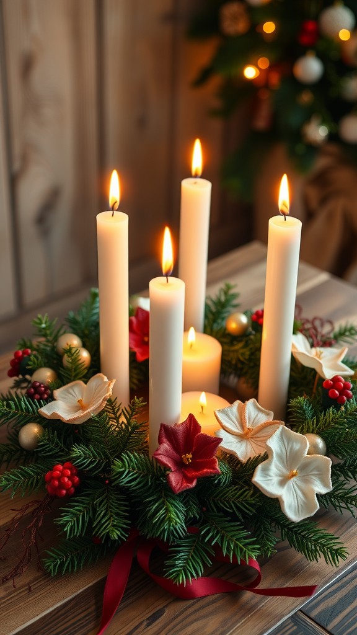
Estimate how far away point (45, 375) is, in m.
0.873
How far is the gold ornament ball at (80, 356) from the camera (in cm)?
89.2
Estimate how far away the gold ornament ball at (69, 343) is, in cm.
91.2
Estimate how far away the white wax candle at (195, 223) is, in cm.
92.2
